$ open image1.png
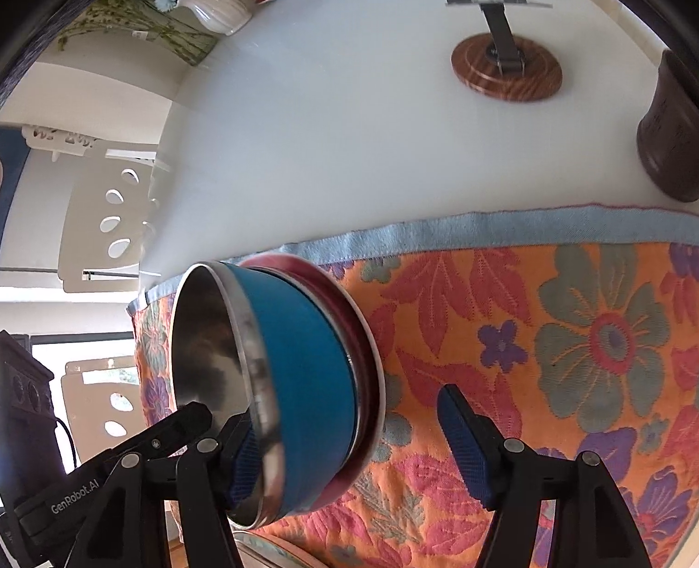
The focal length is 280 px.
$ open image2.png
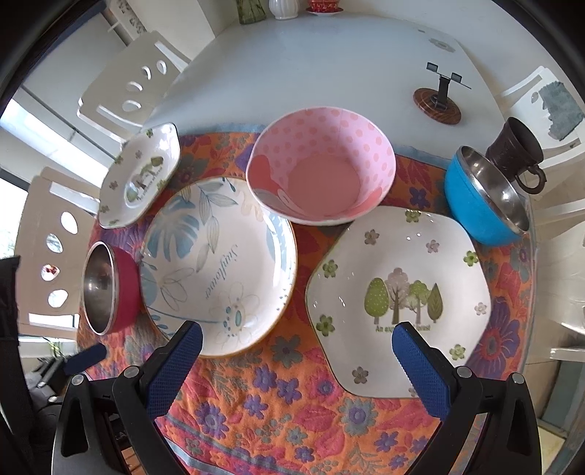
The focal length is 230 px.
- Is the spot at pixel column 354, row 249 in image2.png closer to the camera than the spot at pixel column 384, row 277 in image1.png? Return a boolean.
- false
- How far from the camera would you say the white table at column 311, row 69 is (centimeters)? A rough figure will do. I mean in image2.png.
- 31 centimetres
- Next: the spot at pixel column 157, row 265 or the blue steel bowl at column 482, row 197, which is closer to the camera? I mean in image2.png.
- the blue steel bowl at column 482, row 197
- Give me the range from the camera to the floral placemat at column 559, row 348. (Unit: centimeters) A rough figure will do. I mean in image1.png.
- 12 centimetres
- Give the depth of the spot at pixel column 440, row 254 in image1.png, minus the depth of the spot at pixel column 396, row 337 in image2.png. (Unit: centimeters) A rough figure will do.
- 6 centimetres
